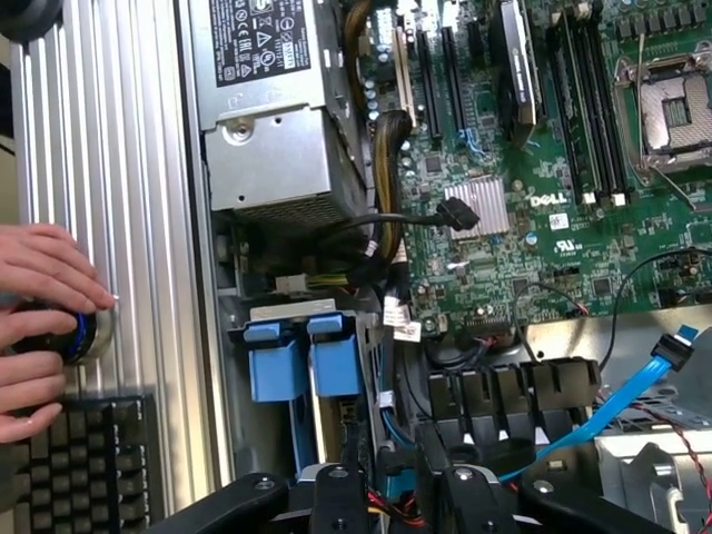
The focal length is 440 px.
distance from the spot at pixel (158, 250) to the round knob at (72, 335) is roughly ten centimetres
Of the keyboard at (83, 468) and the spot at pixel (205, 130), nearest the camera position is the spot at pixel (205, 130).
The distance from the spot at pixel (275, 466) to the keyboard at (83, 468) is twenty-one centimetres.
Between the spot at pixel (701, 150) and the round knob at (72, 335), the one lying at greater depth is the round knob at (72, 335).
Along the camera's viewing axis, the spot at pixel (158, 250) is forty-one centimetres out.
